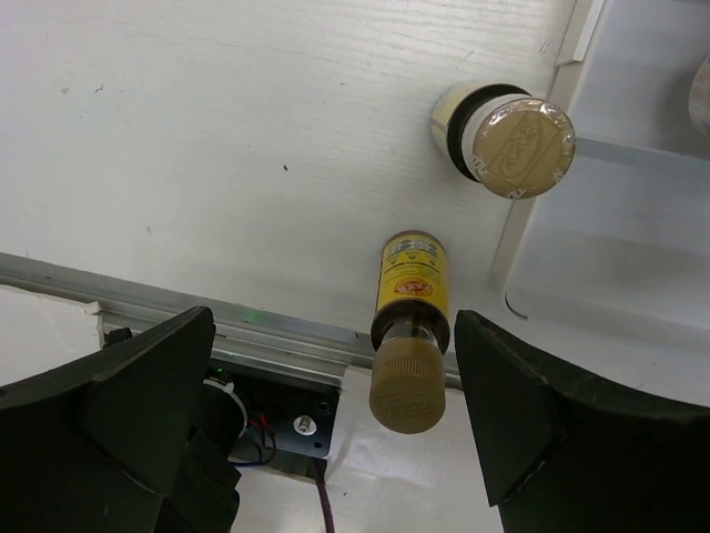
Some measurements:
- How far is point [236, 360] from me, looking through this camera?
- 13.8 inches.
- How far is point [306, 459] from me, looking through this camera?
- 14.8 inches.
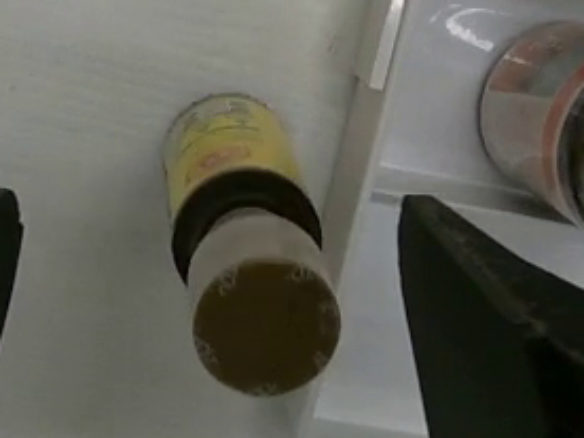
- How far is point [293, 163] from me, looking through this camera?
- 8.8 inches.
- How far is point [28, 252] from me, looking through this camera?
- 11.9 inches.
